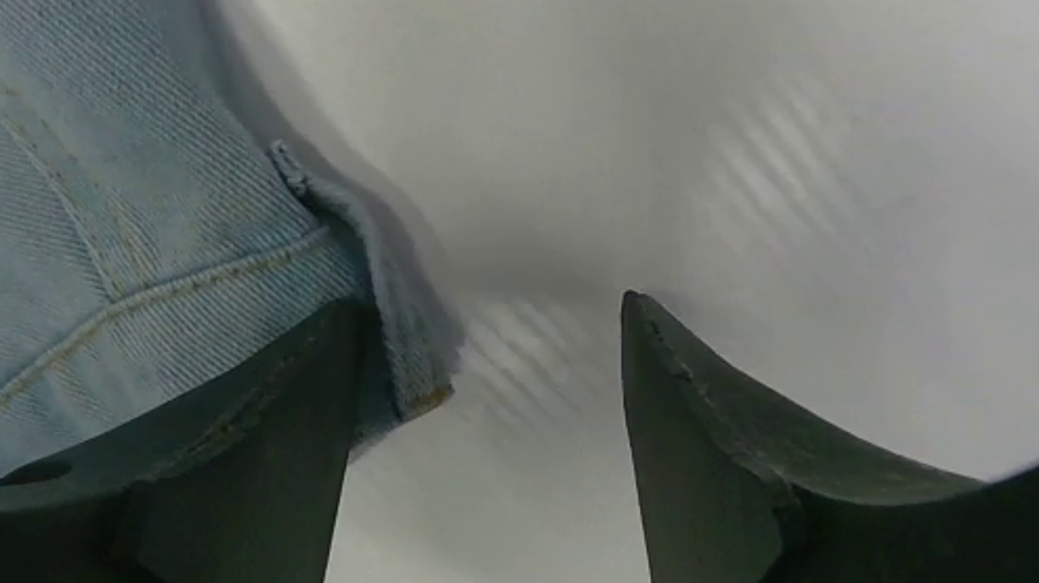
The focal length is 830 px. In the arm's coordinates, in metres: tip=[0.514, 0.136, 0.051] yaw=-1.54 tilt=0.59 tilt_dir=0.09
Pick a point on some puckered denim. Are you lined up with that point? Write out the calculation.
Puckered denim: pixel (78, 240)
Spot straight below the gripper: (495, 286)
Gap right in the image: about -0.077 m
Gap up in the image: about 0.013 m
Image right, in the arm's axes = (cos(yaw), sin(yaw)) = (cos(-1.54), sin(-1.54)) = (0.031, -1.000)
Image up, in the arm's axes = (-sin(yaw), cos(yaw)) = (1.000, 0.031)
Move = gap right * image right + gap up * image up = -0.077 * (0.031, -1.000) + 0.013 * (1.000, 0.031) = (0.011, 0.077) m
New position = tip + move = (0.514, 0.136) + (0.011, 0.077) = (0.525, 0.213) m
Distance to move = sqrt(0.011^2 + 0.077^2) = 0.078 m
Lined up (within 0.02 m)? 0.078 >= 0.02, so no
